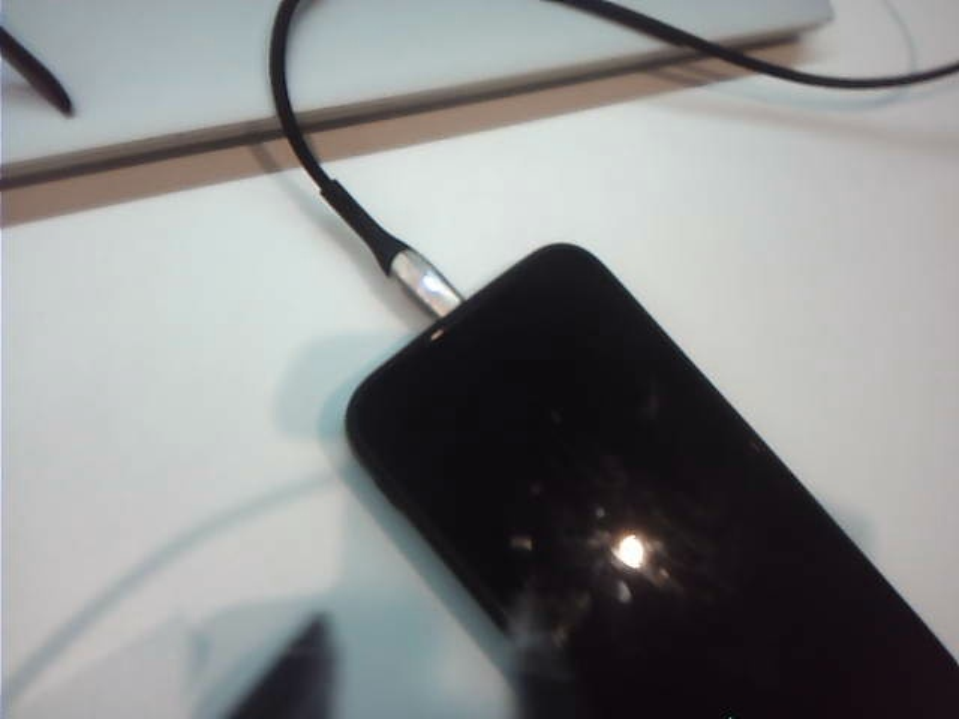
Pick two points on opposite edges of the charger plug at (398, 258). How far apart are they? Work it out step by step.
Physical span ≈ 4.3 cm
Endpoints: (323, 186), (451, 309)
Span in pixels = √((451 - 323)² + (309 - 186)²) = 178 px
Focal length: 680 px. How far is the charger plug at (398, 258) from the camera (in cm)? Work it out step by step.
Depth = focal length · physical span / span in pixels = 680 · 4.3 / 178 = 16.4 cm
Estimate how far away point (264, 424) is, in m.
0.153
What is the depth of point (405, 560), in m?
0.154
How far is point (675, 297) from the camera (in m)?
0.193
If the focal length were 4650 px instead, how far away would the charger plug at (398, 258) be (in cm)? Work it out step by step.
Depth = focal length · physical span / span in pixels = 4650 · 4.3 / 178 = 112.3 cm
